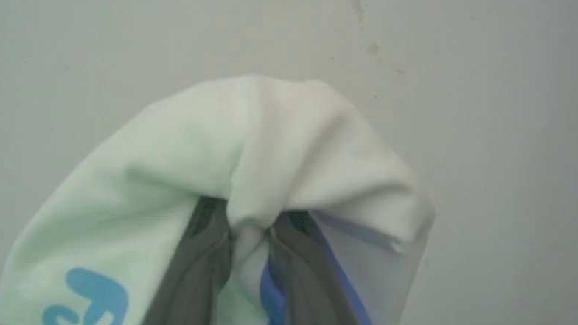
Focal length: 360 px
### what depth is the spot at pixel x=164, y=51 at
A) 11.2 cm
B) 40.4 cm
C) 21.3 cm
B)

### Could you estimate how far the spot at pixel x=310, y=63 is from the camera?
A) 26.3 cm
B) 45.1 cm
B)

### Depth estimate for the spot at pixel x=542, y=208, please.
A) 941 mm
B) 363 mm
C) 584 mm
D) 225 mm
C)

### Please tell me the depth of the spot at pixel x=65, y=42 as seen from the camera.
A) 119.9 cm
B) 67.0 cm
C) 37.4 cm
C)

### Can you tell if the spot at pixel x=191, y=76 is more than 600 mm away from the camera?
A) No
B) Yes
A)

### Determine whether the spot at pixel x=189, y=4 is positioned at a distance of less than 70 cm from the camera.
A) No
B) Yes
B)

